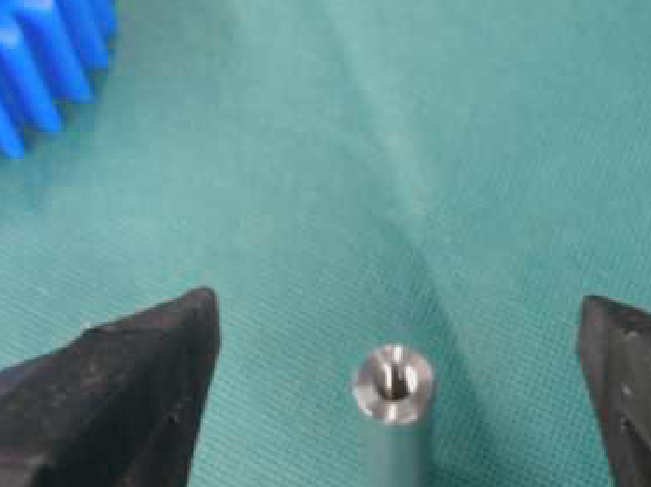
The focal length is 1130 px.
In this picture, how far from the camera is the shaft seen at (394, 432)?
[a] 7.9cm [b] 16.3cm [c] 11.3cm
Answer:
[b] 16.3cm
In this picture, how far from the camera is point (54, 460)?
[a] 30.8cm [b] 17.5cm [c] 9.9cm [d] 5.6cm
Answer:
[c] 9.9cm
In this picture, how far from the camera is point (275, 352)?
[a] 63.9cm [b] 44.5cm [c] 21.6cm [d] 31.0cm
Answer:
[c] 21.6cm
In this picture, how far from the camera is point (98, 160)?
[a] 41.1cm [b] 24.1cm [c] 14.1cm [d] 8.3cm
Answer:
[b] 24.1cm
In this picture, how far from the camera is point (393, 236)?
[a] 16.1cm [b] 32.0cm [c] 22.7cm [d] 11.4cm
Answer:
[c] 22.7cm
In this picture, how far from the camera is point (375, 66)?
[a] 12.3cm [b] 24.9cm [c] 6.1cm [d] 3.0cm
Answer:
[b] 24.9cm
